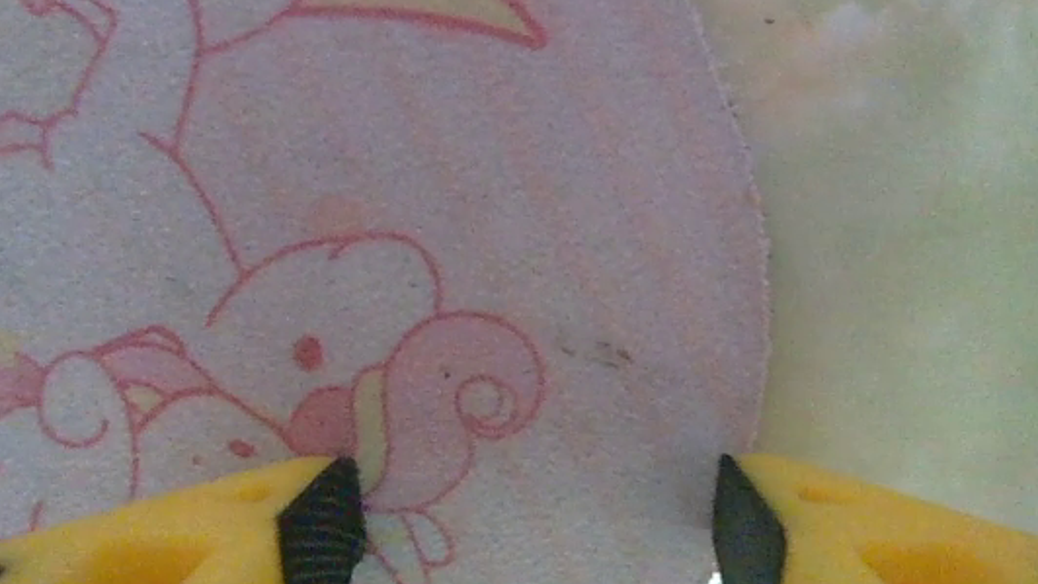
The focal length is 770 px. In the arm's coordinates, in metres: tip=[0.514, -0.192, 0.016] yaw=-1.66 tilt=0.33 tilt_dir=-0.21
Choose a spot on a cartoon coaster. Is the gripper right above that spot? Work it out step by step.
Cartoon coaster: at (289, 125)
Going straight down, the gripper lands at: (531, 442)
Gap right in the picture: about -0.027 m
Gap up in the picture: about 0.040 m
Picture right, in the arm's axes = (cos(yaw), sin(yaw)) = (cos(-1.66), sin(-1.66)) = (-0.089, -0.996)
Picture up, in the arm's axes = (-sin(yaw), cos(yaw)) = (0.996, -0.089)
Move = gap right * picture right + gap up * picture up = -0.027 * (-0.089, -0.996) + 0.040 * (0.996, -0.089) = (0.042, 0.023) m
Goal = tip + move = (0.514, -0.192) + (0.042, 0.023) = (0.556, -0.169) m
Distance to move = sqrt(0.042^2 + 0.023^2) = 0.048 m
Lined up (within 0.02 m)? 0.048 >= 0.02, so no
